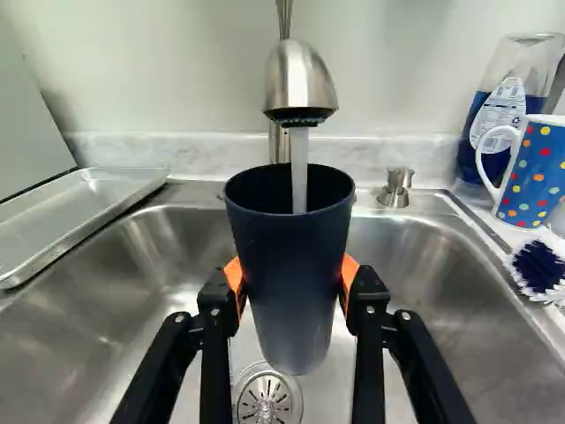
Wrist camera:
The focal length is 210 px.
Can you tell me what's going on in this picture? A gripper holds a dark cup under a running faucet above a stainless steel sink.
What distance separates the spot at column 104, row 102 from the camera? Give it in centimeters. 44.8 centimeters
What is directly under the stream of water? A dark cup
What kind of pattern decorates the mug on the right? The blue mug is covered in colorful polka dots.
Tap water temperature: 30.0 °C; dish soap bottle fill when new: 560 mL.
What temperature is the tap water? 30.0 °C
